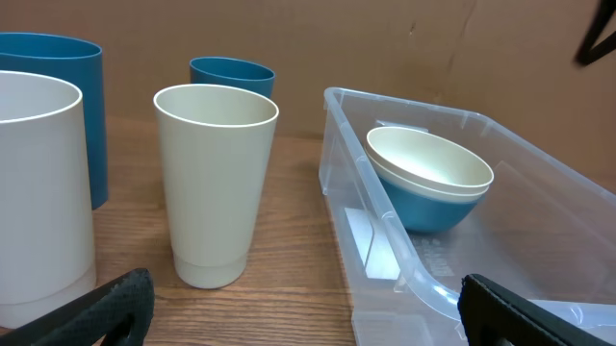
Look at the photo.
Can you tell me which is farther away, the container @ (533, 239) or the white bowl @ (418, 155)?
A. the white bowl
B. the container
A

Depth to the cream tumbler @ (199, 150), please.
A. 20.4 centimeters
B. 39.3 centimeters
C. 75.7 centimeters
A

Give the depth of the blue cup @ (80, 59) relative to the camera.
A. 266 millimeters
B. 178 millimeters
A

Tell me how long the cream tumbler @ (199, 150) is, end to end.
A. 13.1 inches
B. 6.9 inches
B

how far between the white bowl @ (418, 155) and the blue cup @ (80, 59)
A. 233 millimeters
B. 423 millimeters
B

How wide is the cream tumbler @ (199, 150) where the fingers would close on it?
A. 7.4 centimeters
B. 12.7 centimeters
A

